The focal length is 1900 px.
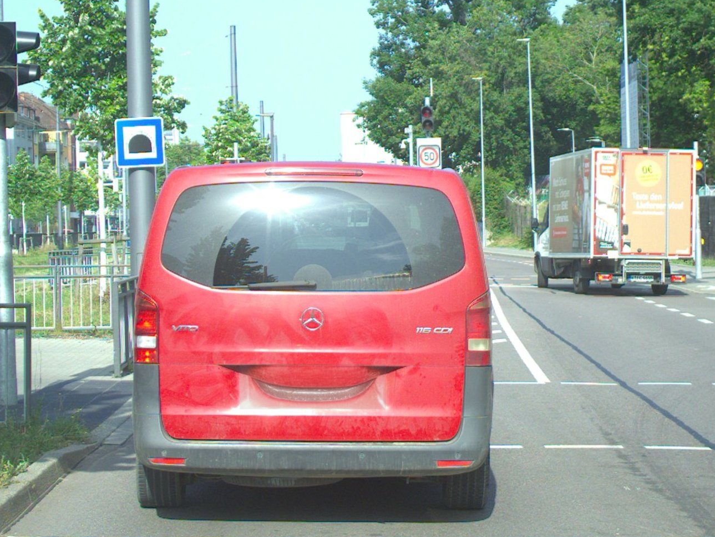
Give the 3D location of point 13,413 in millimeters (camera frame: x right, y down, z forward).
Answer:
(-2721, 1138, 15018)

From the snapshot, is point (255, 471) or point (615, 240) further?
point (615, 240)

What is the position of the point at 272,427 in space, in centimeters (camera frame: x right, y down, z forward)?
(-41, 75, 908)

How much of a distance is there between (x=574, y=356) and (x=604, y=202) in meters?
17.9

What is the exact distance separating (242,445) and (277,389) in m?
0.37

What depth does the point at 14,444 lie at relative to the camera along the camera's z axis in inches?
482

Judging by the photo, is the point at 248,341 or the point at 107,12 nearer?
the point at 248,341

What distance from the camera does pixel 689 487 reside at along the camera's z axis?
1124cm

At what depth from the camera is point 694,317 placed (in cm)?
2913

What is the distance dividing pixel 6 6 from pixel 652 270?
982 inches

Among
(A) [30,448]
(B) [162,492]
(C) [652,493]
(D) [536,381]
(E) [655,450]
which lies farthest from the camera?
(D) [536,381]

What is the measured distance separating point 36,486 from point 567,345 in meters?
13.6

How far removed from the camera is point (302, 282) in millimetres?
9124

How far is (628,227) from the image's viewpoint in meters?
38.7

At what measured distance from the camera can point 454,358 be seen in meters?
9.09

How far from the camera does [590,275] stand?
133ft

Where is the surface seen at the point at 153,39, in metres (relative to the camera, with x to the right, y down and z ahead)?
(-3.65, -4.07, 34.01)

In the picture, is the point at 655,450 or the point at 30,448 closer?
the point at 30,448

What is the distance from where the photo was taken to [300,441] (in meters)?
9.09

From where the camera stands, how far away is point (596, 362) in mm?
20735

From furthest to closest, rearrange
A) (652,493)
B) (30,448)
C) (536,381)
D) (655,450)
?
(536,381)
(655,450)
(30,448)
(652,493)

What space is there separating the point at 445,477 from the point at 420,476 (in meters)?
0.13

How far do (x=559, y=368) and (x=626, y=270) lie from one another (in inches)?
888
